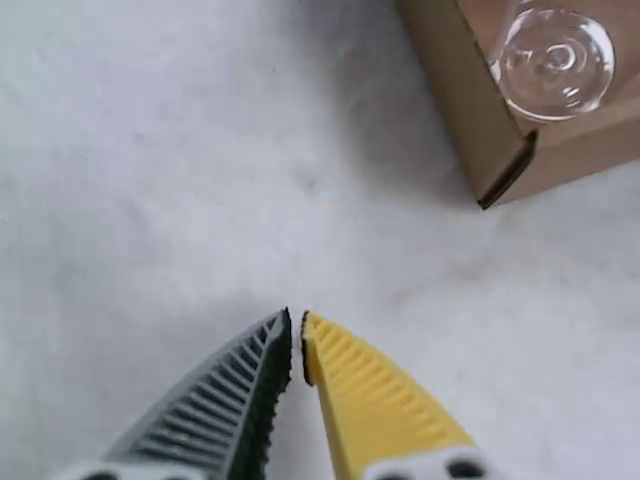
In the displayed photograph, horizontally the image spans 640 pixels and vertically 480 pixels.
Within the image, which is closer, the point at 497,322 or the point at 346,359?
the point at 346,359

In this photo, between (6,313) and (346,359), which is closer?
(346,359)

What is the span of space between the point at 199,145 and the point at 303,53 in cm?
5.6

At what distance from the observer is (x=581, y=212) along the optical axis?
0.163m

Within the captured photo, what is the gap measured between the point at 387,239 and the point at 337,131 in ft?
0.154

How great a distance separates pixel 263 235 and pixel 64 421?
3.89 inches

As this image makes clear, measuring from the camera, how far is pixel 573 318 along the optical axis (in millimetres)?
156

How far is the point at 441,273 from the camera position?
0.163 m

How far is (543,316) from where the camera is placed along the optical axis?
0.514 feet

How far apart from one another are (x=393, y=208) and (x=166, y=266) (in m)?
0.088

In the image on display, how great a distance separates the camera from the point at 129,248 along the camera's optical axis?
17.4cm

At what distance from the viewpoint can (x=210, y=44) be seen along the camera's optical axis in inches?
7.38

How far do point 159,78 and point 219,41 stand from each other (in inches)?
1.15

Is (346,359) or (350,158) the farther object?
(350,158)

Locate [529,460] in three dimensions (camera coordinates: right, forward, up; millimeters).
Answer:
(68, 147, -71)

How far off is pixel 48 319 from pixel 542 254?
0.185 meters

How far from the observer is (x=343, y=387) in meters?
0.103

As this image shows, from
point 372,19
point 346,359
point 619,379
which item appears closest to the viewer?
point 346,359

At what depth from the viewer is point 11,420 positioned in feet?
0.542

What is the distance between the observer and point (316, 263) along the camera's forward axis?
0.166 m

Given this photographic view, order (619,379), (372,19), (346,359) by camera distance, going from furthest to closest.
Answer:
1. (372,19)
2. (619,379)
3. (346,359)

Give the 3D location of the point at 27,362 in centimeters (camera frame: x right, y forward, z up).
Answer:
(-11.0, 16.9, -4.5)

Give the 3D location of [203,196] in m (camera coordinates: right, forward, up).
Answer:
(-0.045, 0.175, 0.018)
